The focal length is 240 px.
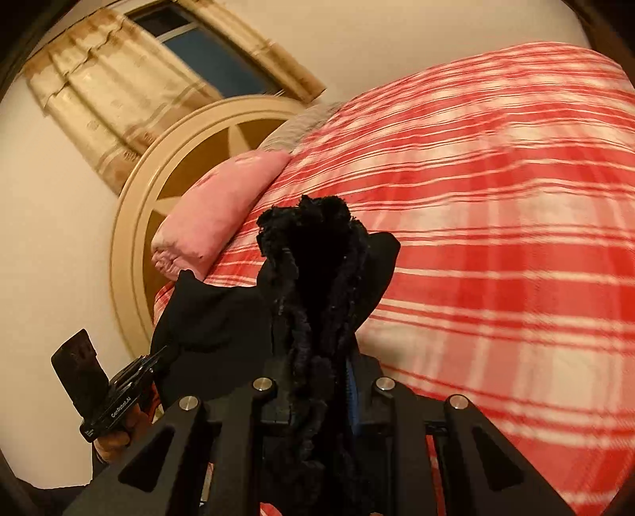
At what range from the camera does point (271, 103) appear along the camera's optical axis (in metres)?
1.291

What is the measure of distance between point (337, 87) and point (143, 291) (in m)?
1.791

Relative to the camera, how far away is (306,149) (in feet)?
2.803

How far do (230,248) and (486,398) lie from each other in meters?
0.709

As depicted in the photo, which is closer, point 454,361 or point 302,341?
point 302,341

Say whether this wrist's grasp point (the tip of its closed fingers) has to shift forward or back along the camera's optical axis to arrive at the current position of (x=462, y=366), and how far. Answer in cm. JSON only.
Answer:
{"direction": "forward", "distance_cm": 3.3}

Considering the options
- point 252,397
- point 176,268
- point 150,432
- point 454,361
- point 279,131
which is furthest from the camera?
point 279,131

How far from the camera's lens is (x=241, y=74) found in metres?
1.223

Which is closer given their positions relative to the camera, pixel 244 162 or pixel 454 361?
pixel 454 361

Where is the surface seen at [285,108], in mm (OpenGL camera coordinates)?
(-236, 1084, -1356)

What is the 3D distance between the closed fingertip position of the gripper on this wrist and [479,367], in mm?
128

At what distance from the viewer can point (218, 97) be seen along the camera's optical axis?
1.114 meters

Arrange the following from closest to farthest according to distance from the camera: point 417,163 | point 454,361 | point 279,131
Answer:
point 454,361, point 417,163, point 279,131

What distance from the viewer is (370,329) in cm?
24.5

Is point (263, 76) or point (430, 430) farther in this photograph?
point (263, 76)

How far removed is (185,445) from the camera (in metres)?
0.048

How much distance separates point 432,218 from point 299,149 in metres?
0.807

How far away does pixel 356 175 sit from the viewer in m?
0.463

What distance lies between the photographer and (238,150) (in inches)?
47.33

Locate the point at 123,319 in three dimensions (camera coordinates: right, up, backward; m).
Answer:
(-0.909, -0.216, -0.854)

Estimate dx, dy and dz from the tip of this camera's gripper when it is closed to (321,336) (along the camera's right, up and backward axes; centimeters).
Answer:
(-0.1, 1.0, 2.7)

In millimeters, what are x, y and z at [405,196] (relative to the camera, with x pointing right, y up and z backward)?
(123, 111, -334)

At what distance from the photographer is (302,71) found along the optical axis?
131.7cm

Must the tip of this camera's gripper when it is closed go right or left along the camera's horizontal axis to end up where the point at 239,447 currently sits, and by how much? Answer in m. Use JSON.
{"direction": "left", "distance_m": 0.023}

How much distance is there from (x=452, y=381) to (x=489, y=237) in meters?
0.145

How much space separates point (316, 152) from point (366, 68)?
1208mm

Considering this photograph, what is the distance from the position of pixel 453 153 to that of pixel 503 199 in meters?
0.147
